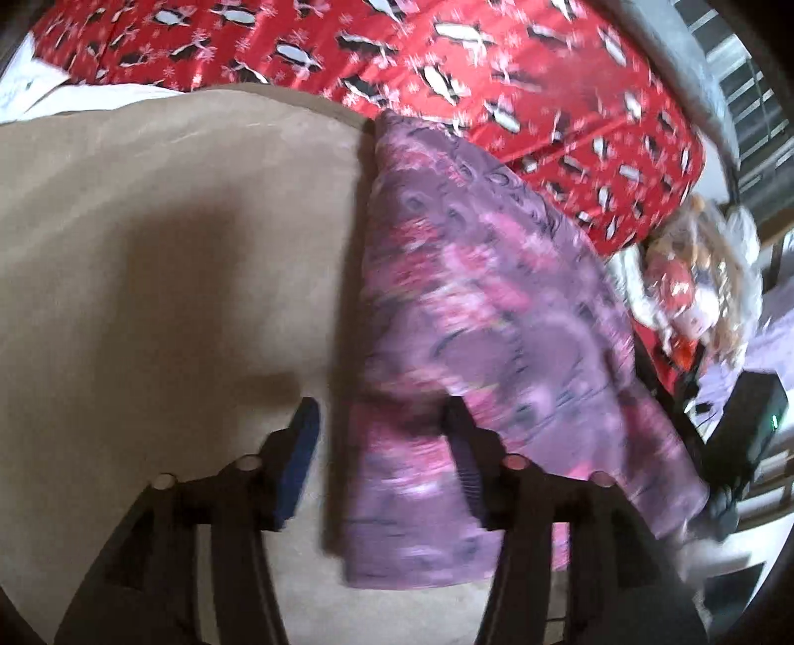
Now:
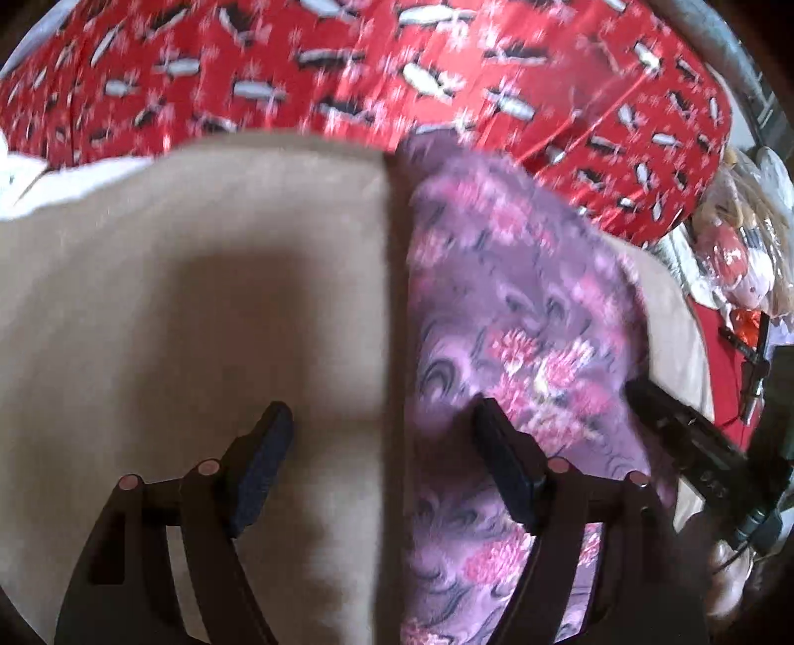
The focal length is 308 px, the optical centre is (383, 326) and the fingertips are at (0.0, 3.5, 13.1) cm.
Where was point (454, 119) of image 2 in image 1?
[453, 118]
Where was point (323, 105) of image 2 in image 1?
[347, 83]
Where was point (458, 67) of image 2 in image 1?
[468, 79]
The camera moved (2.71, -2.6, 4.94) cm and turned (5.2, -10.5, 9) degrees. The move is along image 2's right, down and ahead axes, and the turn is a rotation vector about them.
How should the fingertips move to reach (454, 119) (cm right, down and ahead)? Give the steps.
In image 1: (453, 118)
Lens distortion: too large to triangulate
Depth by eye ≈ 23.0 cm
Right of the camera ≈ 6.6 cm
Down from the camera ≈ -19.0 cm
Offset = (right, down, depth) − fingertips = (6.6, -19.0, 23.0) − (0.0, 3.5, 13.1) = (6.6, -22.5, 9.9) cm
Would the fingertips close on that exact spot? no
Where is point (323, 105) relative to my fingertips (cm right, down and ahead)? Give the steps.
In image 1: (347, 83)
Lens distortion: too large to triangulate
Depth by eye ≈ 21.7 cm
Right of the camera ≈ -5.3 cm
Down from the camera ≈ -19.5 cm
Offset = (right, down, depth) − fingertips = (-5.3, -19.5, 21.7) − (0.0, 3.5, 13.1) = (-5.3, -23.0, 8.6) cm
Would the fingertips close on that exact spot? no
